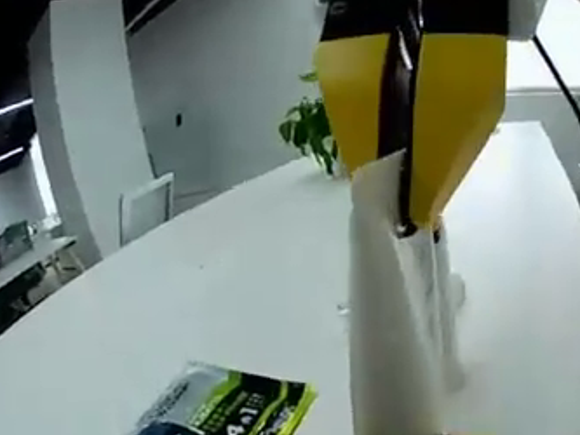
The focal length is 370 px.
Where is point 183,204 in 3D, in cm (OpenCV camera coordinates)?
(-109.6, -15.4, 366.9)

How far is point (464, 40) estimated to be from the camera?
72mm

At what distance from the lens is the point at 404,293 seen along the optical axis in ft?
0.242

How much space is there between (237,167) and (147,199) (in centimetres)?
192.3

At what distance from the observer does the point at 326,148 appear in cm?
106.0

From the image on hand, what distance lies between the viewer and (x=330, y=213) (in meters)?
0.746

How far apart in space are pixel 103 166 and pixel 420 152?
3.007m

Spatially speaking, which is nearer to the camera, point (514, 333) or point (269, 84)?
point (514, 333)

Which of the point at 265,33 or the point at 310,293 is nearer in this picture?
the point at 310,293

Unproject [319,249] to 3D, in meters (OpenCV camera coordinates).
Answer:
(0.046, 0.050, 0.572)

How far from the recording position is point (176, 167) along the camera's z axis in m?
3.566

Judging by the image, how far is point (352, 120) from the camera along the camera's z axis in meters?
0.083

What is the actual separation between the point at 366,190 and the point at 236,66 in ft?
10.371

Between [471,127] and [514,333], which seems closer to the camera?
[471,127]

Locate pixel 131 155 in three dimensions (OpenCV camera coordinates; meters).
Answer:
(-1.346, -0.536, 2.854)

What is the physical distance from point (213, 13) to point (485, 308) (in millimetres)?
3359

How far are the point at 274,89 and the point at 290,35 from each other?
0.448 metres

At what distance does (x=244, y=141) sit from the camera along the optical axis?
10.158 ft

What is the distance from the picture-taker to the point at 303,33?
2575mm

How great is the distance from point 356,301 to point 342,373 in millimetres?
238

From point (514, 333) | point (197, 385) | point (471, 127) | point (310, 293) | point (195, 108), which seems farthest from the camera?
point (195, 108)

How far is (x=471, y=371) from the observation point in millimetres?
236

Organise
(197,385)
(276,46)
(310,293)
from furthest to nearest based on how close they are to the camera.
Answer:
1. (276,46)
2. (310,293)
3. (197,385)
